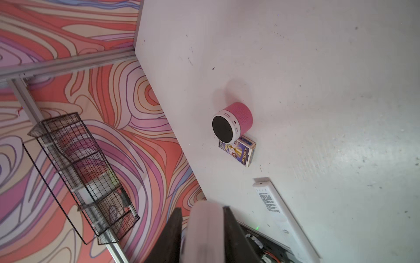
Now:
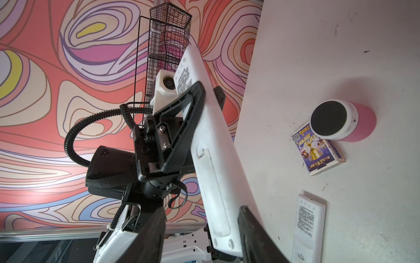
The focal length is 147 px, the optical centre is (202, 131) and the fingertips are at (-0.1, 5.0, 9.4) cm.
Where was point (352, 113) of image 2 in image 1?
[230, 119]
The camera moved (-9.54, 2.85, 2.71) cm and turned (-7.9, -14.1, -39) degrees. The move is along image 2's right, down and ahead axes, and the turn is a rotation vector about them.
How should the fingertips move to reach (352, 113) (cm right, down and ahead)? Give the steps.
Same point in image 1: (230, 119)
Lens distortion: small
Corrected for the turn = (230, 119) rotated by (7.9, 14.1, 39) degrees = (276, 133)
Disparity in x = 276 - 352 = -76 px
Pixels from centre = 276 - 202 = 74 px
Depth = (focal length · move right - pixels from centre · move ahead) / disparity = (147 · (-9.54) - 74 · 2.71) / (-76) = (-1402.38 - 200.54) / (-76) = -1602.92 / (-76) = 21.1 cm
Right of the camera ≈ 21.7 cm
Down from the camera ≈ -2.4 cm
Offset = (right, down, depth) - fingertips = (21.7, -2.4, 21.1) - (-0.1, 5.0, 9.4) = (21.8, -7.4, 11.7) cm
Would the fingertips close on that exact spot? no
